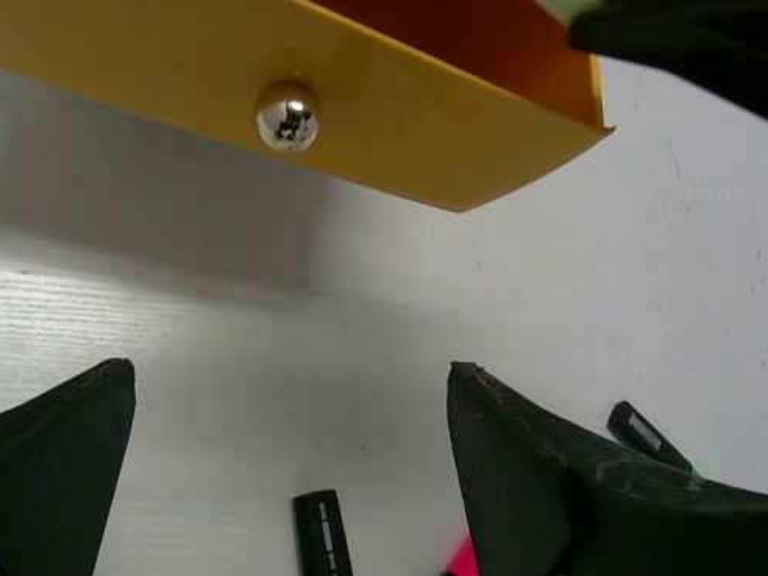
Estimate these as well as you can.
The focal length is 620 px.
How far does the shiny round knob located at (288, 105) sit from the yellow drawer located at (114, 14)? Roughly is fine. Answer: 6 cm
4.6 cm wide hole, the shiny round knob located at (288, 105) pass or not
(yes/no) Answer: yes
